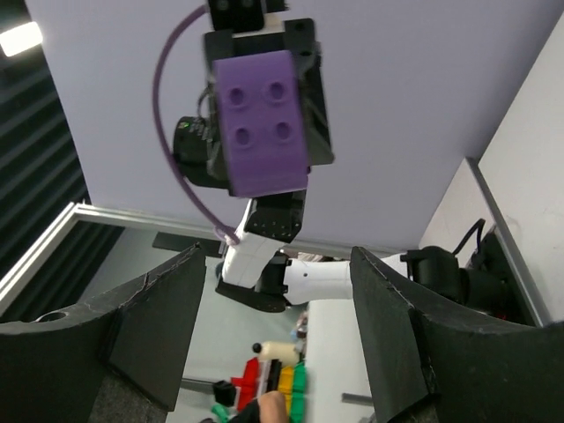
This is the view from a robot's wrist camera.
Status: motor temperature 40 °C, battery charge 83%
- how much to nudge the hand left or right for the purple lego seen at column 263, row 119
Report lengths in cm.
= 0.5 to the left
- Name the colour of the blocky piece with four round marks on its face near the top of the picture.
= Purple
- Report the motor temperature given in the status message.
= 40 °C
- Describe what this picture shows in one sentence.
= A tilted indoor view past two dark gripper fingers shows black and white jointed equipment with a blocky piece that has round marks, with pale surfaces and some small colourful items behind.
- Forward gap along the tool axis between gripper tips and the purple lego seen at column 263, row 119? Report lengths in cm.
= 3.5
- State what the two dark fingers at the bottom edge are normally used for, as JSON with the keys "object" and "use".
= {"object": "gripper fingers", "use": "grasping and holding objects"}
